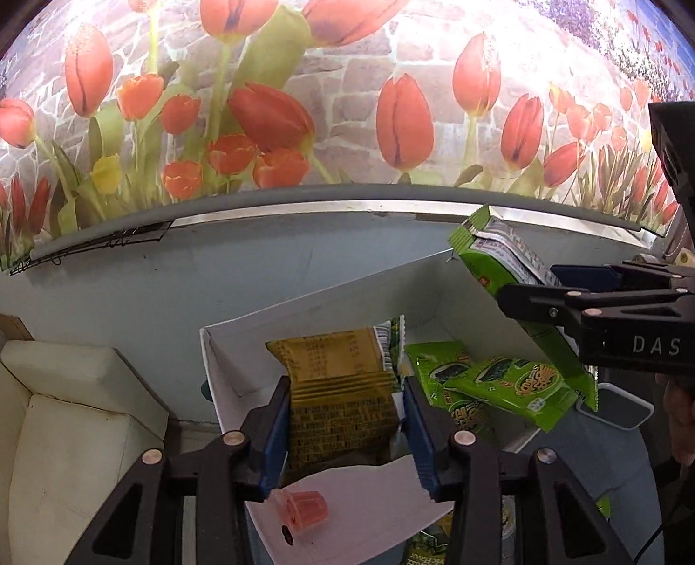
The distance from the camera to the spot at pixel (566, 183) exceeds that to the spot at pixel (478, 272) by 14.8 centimetres.
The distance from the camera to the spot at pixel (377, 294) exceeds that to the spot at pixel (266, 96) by 7.2 centimetres.
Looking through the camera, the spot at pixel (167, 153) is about 23.1 centimetres away.
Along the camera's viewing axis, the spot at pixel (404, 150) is 26.8 centimetres out.
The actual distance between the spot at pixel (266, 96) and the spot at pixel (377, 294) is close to 22.8 centimetres.
